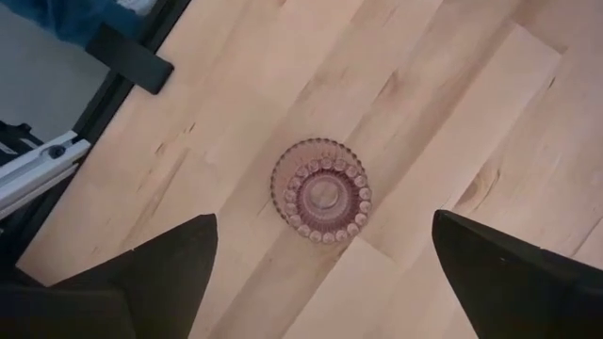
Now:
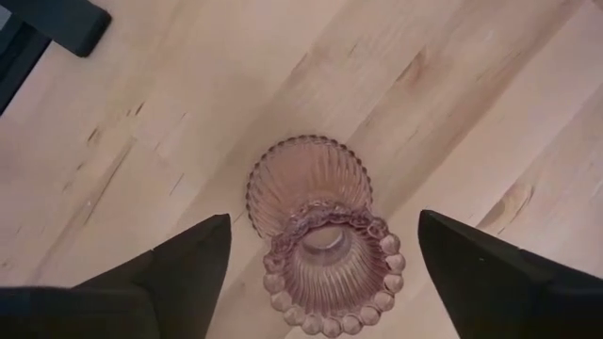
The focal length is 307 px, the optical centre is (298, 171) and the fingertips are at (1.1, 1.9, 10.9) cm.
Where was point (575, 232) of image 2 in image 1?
[539, 204]
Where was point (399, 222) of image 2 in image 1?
[391, 203]
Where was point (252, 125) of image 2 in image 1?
[272, 134]
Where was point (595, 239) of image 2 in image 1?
[558, 210]
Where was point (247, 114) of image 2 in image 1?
[269, 126]
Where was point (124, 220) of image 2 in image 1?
[181, 210]
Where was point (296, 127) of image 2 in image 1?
[305, 133]
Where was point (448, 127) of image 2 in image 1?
[422, 126]
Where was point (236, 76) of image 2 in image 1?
[260, 100]
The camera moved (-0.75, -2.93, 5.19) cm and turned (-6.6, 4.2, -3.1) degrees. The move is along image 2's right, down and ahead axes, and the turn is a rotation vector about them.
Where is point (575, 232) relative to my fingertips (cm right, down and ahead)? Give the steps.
In image 1: (539, 204)
Lens distortion: small
Without the rotation = (539, 204) rotated by (6.6, -4.2, 3.1) degrees = (502, 179)
Parallax in x = 502 - 575 = -73 px
Pixels from centre = 502 - 298 = 204 px
Depth = (focal length × move right - pixels from centre × move ahead) / parallax = (307 × (-0.75) - 204 × 5.19) / (-73) = (-230.25 - 1058.76) / (-73) = -1289.01 / (-73) = 17.7 cm
Right of the camera ≈ 16.2 cm
Down from the camera ≈ 3.5 cm
Offset = (right, down, depth) - fingertips = (16.2, 3.5, 17.7) - (1.1, 1.9, 10.9) = (15.1, 1.6, 6.8) cm
Between the fingers? no
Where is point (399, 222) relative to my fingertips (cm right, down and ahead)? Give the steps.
In image 1: (391, 203)
Lens distortion: small
Without the rotation = (391, 203) rotated by (6.6, -4.2, 3.1) degrees = (366, 172)
Parallax in y = 172 - 222 = -50 px
Pixels from centre = 172 - 171 = 1 px
Depth = (focal length × move down - pixels from centre × move ahead) / parallax = (307 × (-2.93) - 1 × 5.19) / (-50) = (-899.51 - 5.19) / (-50) = -904.7 / (-50) = 18.1 cm
Right of the camera = (x - centre x) × depth / focal length = (399 - 298) × 18.1 / 307 = 6.0 cm
Down from the camera = (y - centre y) × depth / focal length = (222 - 171) × 18.1 / 307 = 3.0 cm
Offset = (right, down, depth) - fingertips = (6.0, 3.0, 18.1) - (1.1, 1.9, 10.9) = (4.9, 1.1, 7.2) cm
Between the fingers? no
